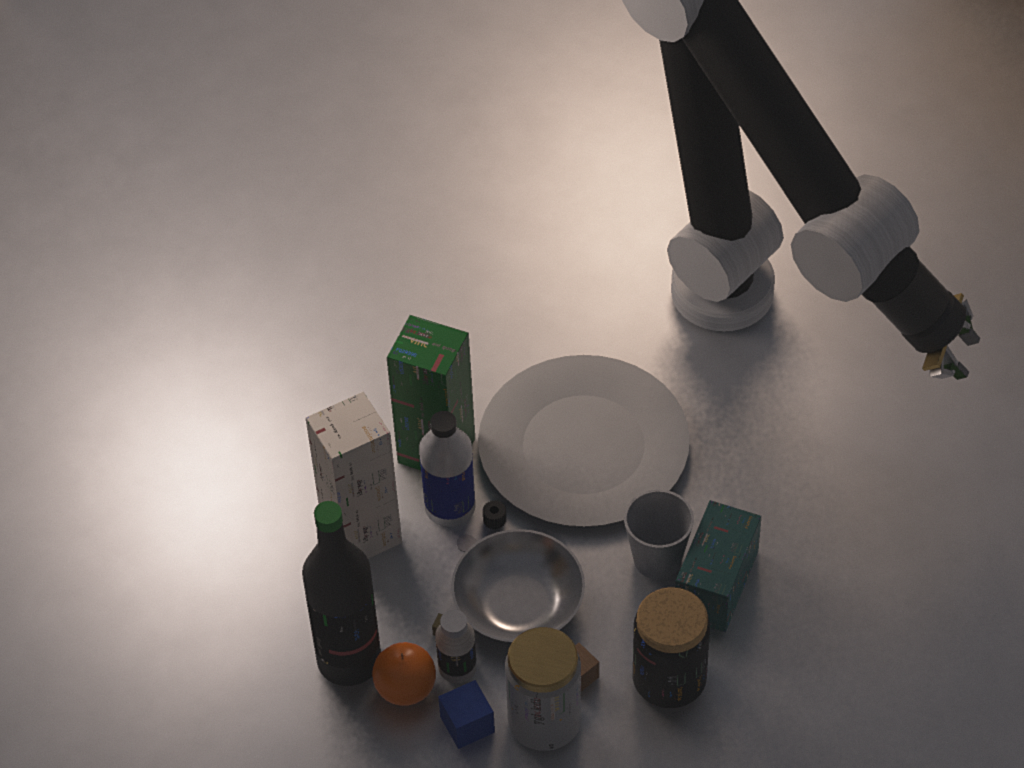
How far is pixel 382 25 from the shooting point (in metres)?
3.631

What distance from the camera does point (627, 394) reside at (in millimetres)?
3218

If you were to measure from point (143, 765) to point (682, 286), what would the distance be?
36.09 inches

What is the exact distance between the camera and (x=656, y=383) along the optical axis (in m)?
3.219

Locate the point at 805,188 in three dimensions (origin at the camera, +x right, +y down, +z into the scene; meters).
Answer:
(0.331, -0.220, 2.913)

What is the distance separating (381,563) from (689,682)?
0.414m

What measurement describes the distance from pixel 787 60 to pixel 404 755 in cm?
119.0

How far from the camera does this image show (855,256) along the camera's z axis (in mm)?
2877

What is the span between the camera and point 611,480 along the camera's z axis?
3.146 metres

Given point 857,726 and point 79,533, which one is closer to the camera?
point 857,726

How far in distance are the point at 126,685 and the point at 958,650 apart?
96.5 cm

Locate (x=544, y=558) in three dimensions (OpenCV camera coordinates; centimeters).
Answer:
(3.9, 20.7, 306.8)

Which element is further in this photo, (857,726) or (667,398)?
(667,398)

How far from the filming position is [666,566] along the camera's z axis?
9.956 ft

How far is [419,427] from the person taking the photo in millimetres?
3093

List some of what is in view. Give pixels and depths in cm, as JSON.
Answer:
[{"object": "bottle", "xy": [340, 602], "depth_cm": 284.3}, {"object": "box", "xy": [357, 471], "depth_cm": 294.6}]

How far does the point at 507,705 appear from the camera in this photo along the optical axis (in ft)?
9.541
